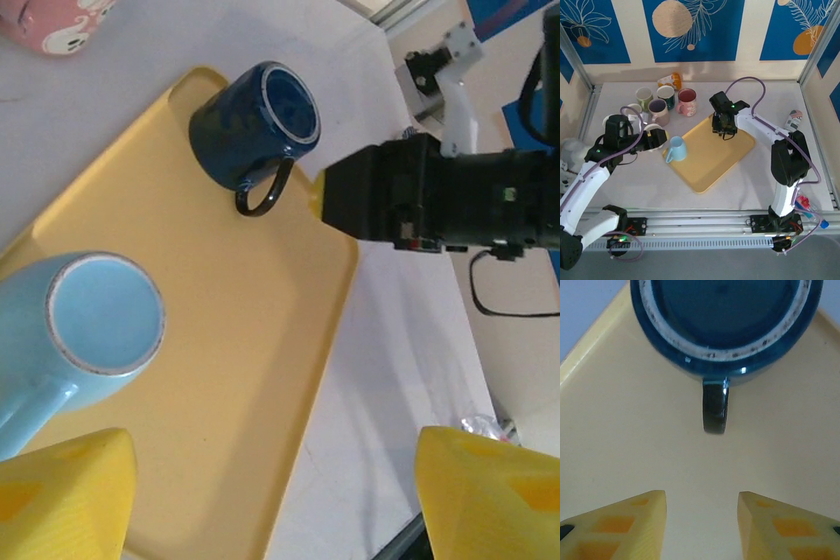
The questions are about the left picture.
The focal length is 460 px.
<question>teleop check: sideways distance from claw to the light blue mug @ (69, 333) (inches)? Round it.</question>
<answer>Left 3 inches</answer>
